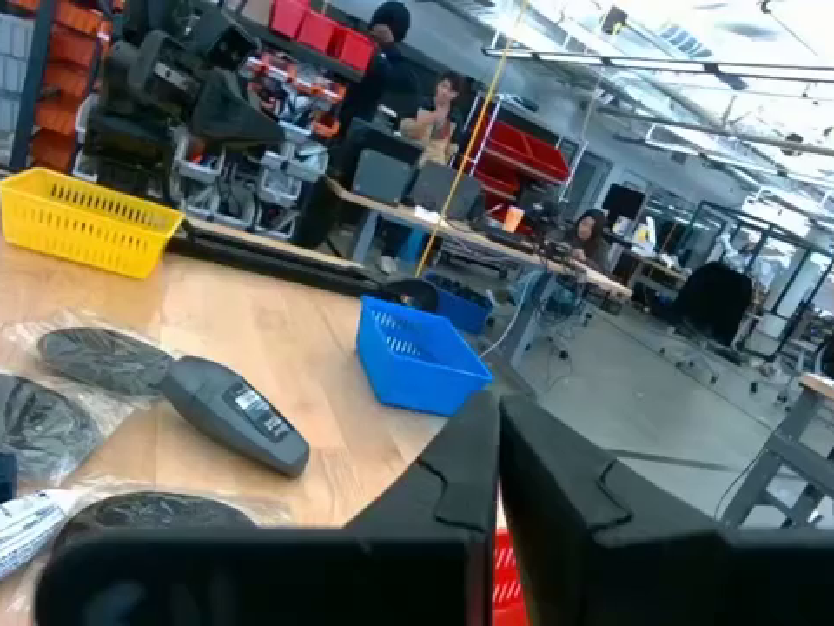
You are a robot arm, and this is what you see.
> From the jaws, how far left or right is the blue bin located at <426, 371>?
[1] right: 2.4 cm
[2] left: 2.4 cm
[2] left: 2.4 cm
> Along the approach direction, how far must the gripper still advance to reach the blue bin located at <426, 371>?
[1] 22.3 cm
[2] 37.7 cm
[2] 37.7 cm
